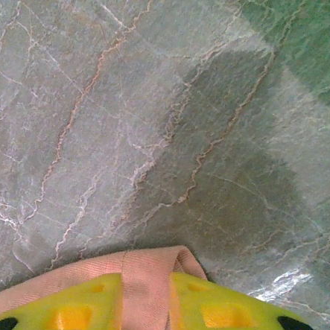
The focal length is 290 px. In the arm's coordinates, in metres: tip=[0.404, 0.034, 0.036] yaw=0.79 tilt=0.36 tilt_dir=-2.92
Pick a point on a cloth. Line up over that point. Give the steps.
Cloth: pixel (45, 279)
Going straight down, the gripper lands at: (154, 267)
Gap right in the image ≈ -0.049 m
Gap up in the image ≈ -0.016 m
Image right, in the arm's axes = (cos(yaw), sin(yaw)) = (cos(0.79), sin(0.79)) = (0.704, 0.710)
Image up, in the arm's axes = (-sin(yaw), cos(yaw)) = (-0.710, 0.704)
Move = gap right · image right + gap up · image up = -0.049 · (0.704, 0.710) + (-0.016) · (-0.710, 0.704) = (-0.023, -0.046) m
New position = tip + move = (0.404, 0.034) + (-0.023, -0.046) = (0.381, -0.012) m
Distance to move = √((-0.023)² + (-0.046)²) = 0.051 m
Already lined up (within 0.02 m)? 0.051 ≥ 0.02, so no
